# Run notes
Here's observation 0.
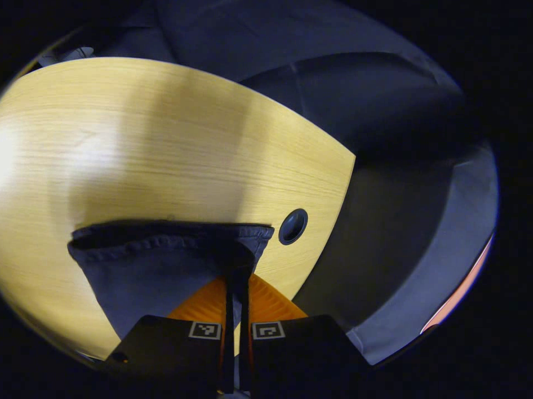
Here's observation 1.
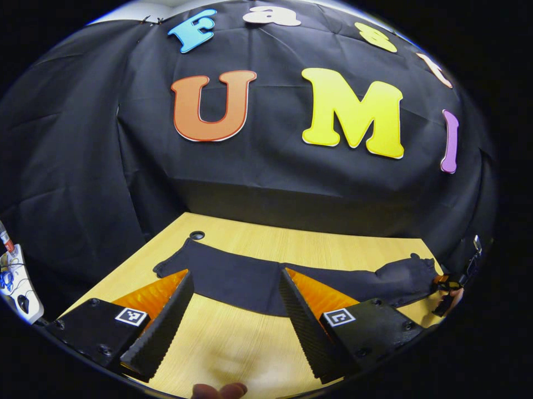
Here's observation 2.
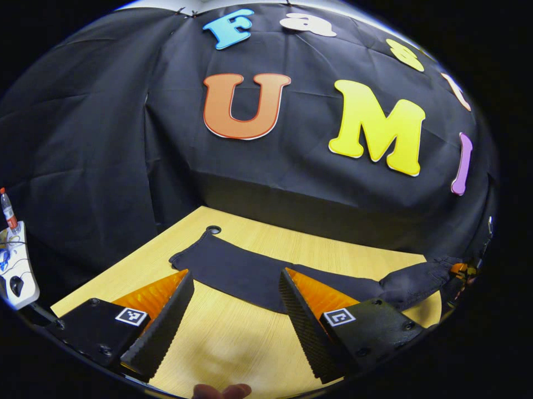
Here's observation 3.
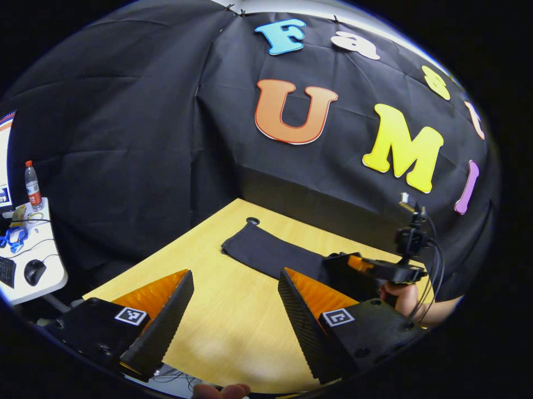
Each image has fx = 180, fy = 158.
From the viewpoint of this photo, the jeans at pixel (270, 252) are 523 millimeters away.
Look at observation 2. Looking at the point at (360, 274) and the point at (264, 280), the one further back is the point at (360, 274).
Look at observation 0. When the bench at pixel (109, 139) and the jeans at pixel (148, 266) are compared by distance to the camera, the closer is the bench.
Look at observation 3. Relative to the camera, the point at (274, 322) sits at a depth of 314 millimeters.
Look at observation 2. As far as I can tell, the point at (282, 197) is 562 millimeters from the camera.
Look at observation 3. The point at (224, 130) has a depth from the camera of 642 millimeters.
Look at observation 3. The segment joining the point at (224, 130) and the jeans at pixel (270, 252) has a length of 541 millimeters.
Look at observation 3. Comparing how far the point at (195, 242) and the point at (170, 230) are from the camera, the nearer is the point at (195, 242).
